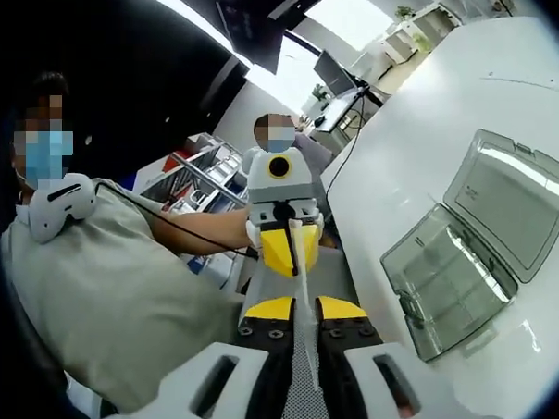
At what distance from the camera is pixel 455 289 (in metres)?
0.144

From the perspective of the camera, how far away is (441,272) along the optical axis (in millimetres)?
175

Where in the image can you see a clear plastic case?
(450,281)

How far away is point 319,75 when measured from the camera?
35.88 inches

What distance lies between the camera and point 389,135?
49.6cm

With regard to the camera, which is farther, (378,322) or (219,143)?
(219,143)

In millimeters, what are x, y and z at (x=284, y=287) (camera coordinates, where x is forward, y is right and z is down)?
(322, 7, 135)

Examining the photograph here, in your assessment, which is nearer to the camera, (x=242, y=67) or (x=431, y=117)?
(x=431, y=117)

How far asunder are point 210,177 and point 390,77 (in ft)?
12.964

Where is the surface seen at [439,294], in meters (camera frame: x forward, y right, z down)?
(0.162, 0.192, 0.106)

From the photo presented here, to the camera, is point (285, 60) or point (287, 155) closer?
point (287, 155)

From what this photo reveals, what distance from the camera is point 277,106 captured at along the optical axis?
12.340 feet

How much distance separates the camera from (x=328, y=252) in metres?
0.399

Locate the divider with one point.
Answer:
[303,283]

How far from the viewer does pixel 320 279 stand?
344mm

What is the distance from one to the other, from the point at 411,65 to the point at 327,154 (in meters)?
3.489

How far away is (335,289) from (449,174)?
297 millimetres

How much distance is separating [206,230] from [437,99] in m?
0.679

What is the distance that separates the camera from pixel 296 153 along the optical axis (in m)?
0.222
